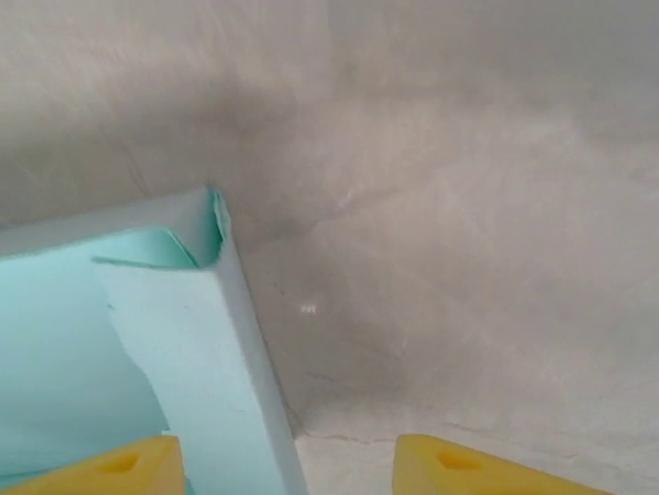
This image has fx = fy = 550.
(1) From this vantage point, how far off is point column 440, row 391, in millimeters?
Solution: 186 millimetres.
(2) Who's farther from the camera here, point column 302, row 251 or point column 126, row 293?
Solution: Point column 302, row 251.
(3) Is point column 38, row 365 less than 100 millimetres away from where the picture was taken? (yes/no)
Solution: No.
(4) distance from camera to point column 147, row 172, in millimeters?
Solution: 147 millimetres.
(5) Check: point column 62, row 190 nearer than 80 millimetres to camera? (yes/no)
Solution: No.
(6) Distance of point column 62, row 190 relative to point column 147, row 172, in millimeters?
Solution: 26 millimetres.
